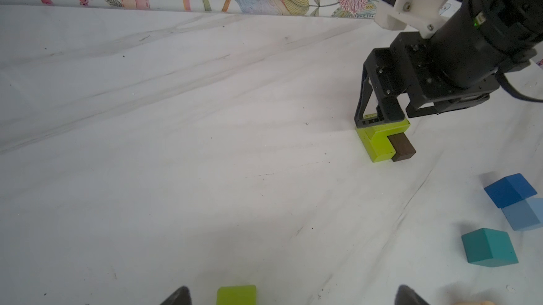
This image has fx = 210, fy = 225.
**Question:** Would a person facing the camera see the light blue block at (531, 214) to the left of the yellow-green block at (236, 299)?
1. yes
2. no
**Answer:** 1

**Question:** Ranked by vertical place in the image, with rank 1 nearest the top edge, which of the teal block at (488, 243) or the dark blue block at (510, 189) has the lower-numbered rank?
1. the teal block
2. the dark blue block
**Answer:** 2

**Question:** A person faces the camera. To push the yellow-green block at (236, 299) toward the light blue block at (531, 214), which way should they slide it, their right or left?
1. right
2. left
**Answer:** 2

**Question:** Which way, left or right, should a helper shove the teal block at (488, 243), as seen by the camera, so the gap between it and the gripper shrinks?
1. left
2. right
**Answer:** 1

**Question:** Leaving out the nearer of the light blue block at (531, 214) and the yellow-green block at (236, 299) to the camera, is the yellow-green block at (236, 299) the one left?
1. yes
2. no
**Answer:** 2

**Question:** If the image were mirrored left to right before planning, on which side, left or right, would the teal block at (488, 243) appear?
1. left
2. right
**Answer:** 1

